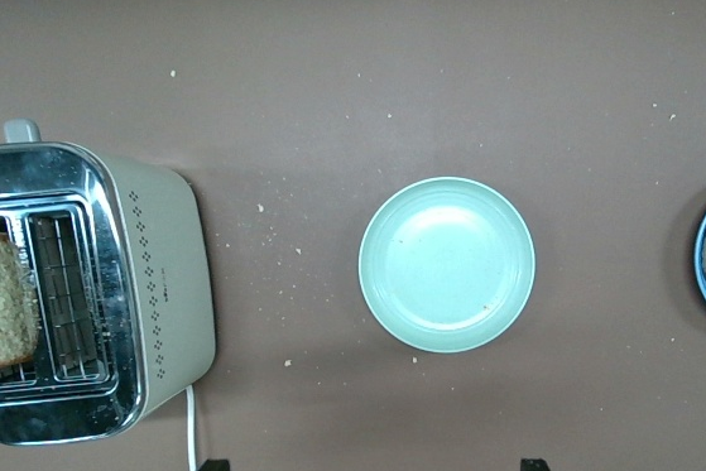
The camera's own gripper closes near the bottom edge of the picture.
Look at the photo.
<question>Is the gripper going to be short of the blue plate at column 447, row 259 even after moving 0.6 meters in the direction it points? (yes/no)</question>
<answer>no</answer>
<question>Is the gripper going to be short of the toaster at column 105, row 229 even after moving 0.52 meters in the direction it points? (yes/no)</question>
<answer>no</answer>
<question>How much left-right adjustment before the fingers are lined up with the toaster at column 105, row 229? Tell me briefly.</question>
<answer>Maybe 0.230 meters left.</answer>
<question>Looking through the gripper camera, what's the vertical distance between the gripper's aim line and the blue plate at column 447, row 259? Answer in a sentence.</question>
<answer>Moving 0.055 meters up aligns it.</answer>
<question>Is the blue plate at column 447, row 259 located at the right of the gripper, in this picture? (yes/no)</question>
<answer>yes</answer>
